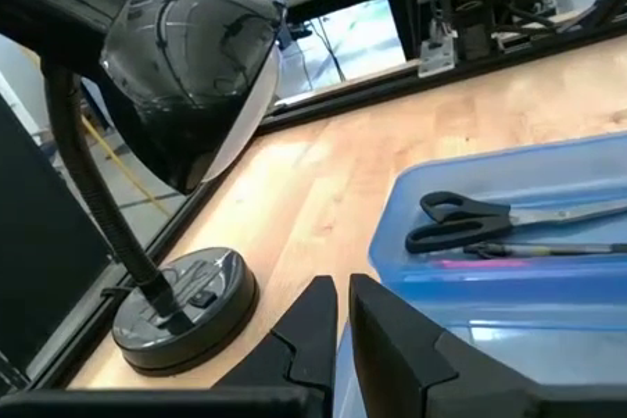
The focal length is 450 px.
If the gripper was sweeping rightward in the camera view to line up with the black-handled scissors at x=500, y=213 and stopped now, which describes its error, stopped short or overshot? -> stopped short
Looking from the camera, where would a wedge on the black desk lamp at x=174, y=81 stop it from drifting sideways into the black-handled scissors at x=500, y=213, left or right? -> right
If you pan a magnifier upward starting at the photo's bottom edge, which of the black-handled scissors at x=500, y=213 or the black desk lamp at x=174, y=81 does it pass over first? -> the black-handled scissors
